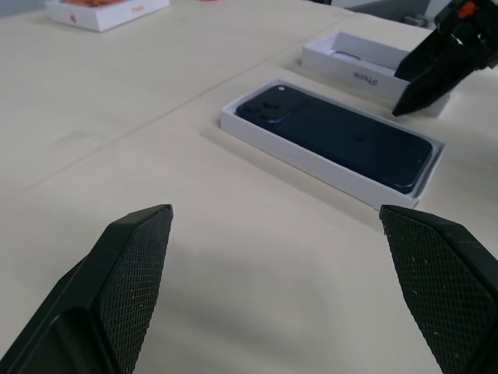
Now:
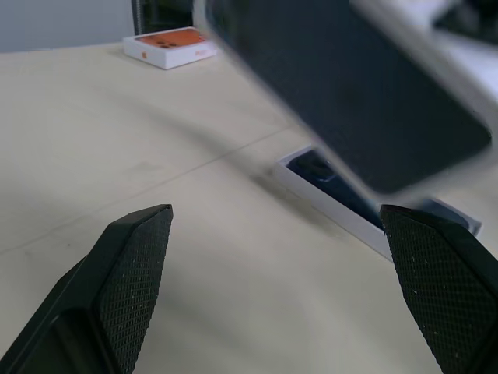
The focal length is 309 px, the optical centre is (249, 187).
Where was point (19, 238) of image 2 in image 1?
out of view
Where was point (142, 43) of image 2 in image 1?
[69, 4]
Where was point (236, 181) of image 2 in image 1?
[184, 138]
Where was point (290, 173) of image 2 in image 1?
[239, 120]
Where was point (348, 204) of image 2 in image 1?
[301, 142]
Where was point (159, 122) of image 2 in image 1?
[95, 88]
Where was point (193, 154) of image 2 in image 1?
[134, 116]
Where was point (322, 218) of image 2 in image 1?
[278, 162]
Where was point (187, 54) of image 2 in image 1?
[122, 11]
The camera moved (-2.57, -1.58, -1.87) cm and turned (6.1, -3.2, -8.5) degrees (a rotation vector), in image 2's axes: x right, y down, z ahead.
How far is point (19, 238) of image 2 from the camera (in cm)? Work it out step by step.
Same point in image 1: out of view, so can't triangulate
Depth: about 21.7 cm
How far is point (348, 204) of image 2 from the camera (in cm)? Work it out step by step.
Same point in image 1: (301, 142)
Lens distortion: small
Without the rotation = (301, 142) rotated by (-6.1, 3.2, 8.5) degrees = (322, 184)
Disparity in x = 322 - 348 = -26 px
Pixels from centre = 322 - 249 = 73 px
Depth = (focal length * move right - pixels from centre * move ahead) / disparity = (309 * (-2.57) - 73 * (-1.87)) / (-26) = (-794.13 - (-136.51)) / (-26) = -657.62 / (-26) = 25.3 cm
